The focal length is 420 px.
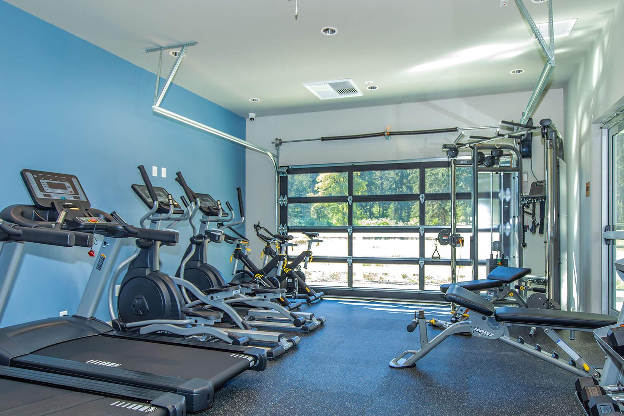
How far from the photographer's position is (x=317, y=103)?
6632 millimetres

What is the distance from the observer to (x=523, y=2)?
11.8 feet

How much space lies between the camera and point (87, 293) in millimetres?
3619

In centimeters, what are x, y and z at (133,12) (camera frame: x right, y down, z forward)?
(-158, -173, 393)

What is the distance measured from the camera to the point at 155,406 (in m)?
2.08

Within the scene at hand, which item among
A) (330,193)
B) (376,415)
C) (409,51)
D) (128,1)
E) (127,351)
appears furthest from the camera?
(330,193)

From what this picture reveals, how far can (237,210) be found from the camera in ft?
22.8

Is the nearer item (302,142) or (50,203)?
(50,203)

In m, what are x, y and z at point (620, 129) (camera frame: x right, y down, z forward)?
(2.91, -0.74, 3.81)

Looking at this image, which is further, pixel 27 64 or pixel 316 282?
pixel 316 282

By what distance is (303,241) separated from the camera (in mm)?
6242

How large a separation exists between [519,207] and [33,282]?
5178 millimetres

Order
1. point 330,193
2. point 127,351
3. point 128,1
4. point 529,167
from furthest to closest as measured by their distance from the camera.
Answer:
point 330,193 → point 529,167 → point 128,1 → point 127,351

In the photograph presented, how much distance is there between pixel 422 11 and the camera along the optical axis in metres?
3.76

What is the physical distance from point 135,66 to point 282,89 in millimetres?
1846

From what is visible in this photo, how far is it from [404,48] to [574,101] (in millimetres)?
2339

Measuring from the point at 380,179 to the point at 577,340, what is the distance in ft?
11.7

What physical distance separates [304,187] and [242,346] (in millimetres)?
4170

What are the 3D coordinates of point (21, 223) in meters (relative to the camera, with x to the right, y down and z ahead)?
(-1.90, 0.11, 2.83)

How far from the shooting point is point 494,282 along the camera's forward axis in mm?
3809

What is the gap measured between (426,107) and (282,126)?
2.42 meters

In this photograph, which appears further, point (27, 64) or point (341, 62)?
point (341, 62)

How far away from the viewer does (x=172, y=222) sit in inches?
198
